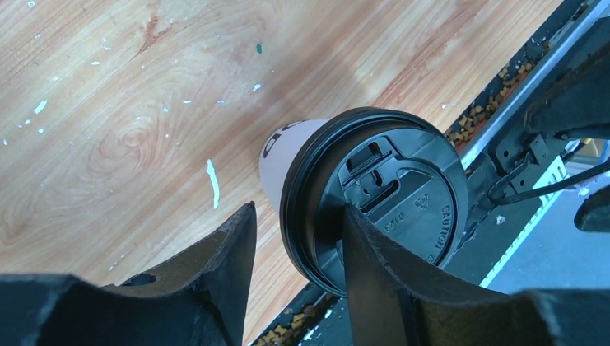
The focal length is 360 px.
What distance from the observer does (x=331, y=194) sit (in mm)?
137

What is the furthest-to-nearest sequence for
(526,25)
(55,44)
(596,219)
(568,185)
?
1. (568,185)
2. (526,25)
3. (55,44)
4. (596,219)

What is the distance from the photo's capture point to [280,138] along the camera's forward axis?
0.217m

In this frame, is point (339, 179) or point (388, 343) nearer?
point (388, 343)

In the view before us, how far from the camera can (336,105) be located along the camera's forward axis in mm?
265

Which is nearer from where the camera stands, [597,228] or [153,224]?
[597,228]

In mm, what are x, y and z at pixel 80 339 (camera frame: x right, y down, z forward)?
(-22, 16, 34)

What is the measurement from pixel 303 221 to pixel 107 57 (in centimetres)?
15.7

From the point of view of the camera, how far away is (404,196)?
0.152m

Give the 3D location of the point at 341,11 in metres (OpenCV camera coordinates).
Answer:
(0.026, -0.116, 0.254)

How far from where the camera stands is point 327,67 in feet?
0.845

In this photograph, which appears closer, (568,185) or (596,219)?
(596,219)

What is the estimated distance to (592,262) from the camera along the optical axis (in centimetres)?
43.1

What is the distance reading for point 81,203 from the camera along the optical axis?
0.212 m

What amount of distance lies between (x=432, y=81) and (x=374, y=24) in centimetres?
7.2

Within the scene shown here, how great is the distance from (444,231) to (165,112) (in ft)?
0.573

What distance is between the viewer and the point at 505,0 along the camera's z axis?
1.024ft

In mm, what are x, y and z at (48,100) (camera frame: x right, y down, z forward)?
(-145, -41, 197)

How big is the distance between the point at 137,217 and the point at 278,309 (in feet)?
0.414

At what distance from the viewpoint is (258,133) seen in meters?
0.247

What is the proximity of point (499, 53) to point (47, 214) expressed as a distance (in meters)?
0.371

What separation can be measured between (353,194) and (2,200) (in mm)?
197

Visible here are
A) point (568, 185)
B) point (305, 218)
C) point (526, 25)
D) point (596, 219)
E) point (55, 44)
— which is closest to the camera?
point (596, 219)
